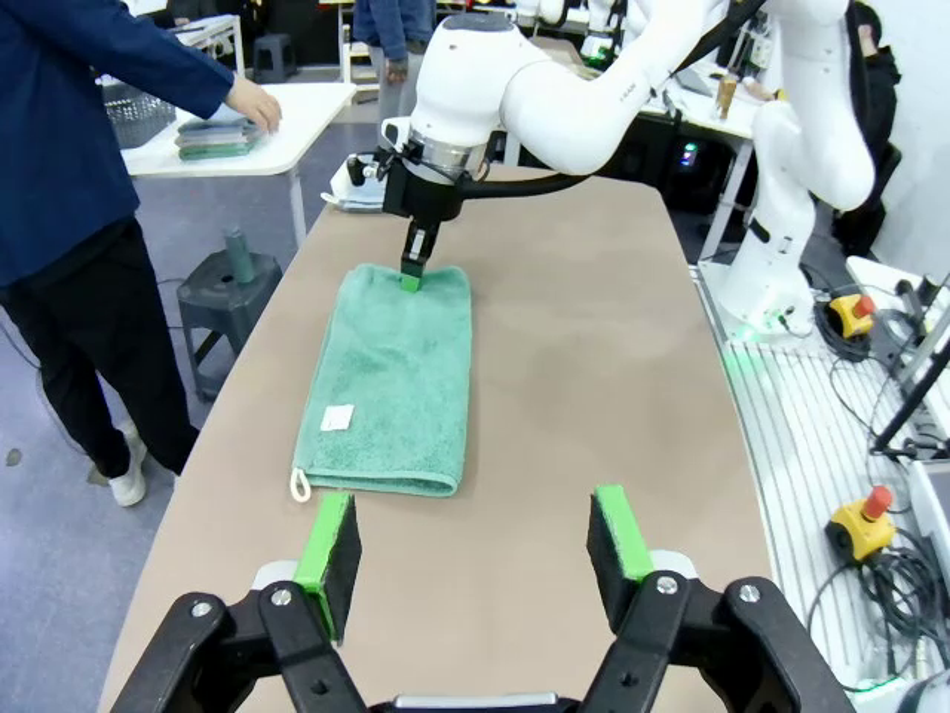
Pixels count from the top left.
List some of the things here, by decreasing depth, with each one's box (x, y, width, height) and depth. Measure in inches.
1. gray plastic stool: [254, 34, 43, 49], 142.5 in
2. gray plastic stool: [177, 251, 105, 149], 54.3 in
3. white table: [122, 83, 233, 162], 48.2 in
4. white table: [846, 257, 104, 178], 41.1 in
5. gray plastic basket: [102, 83, 73, 67], 40.4 in
6. green towel: [178, 140, 80, 20], 39.2 in
7. folded towel stack: [175, 117, 88, 43], 38.3 in
8. green towel: [294, 264, 178, 232], 22.2 in

